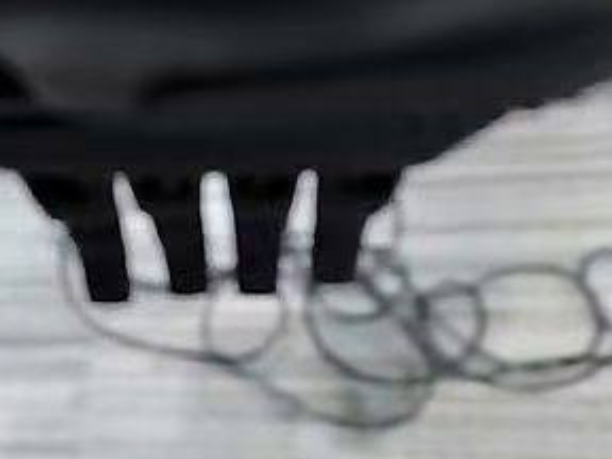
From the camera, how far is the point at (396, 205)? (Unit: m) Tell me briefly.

That's 0.656 m.

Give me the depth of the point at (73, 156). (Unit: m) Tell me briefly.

Roughly 0.065 m.

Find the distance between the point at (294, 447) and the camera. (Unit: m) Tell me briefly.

Depth: 0.564 m.

